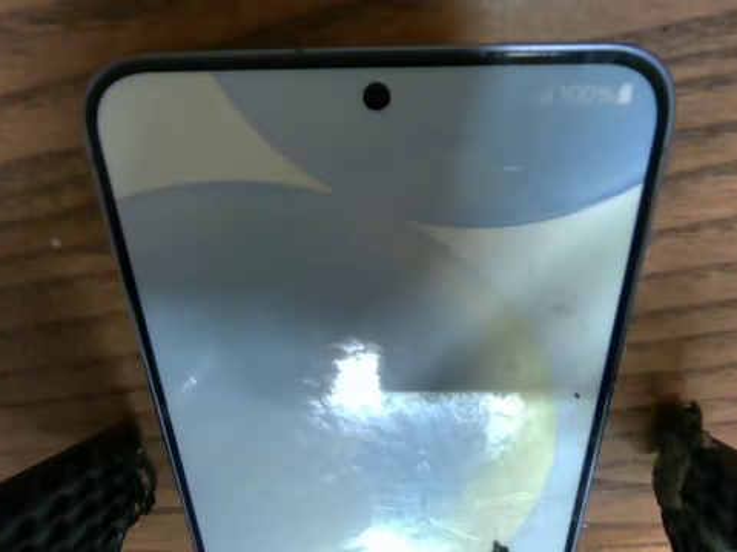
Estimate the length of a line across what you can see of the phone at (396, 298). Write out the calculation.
Physical span ≈ 8.0 cm
Opposite edges: (128, 298), (630, 298)
Span in the image = 630 − 128 = 502 px
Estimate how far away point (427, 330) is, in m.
0.08
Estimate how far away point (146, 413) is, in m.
0.09
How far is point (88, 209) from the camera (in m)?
0.07
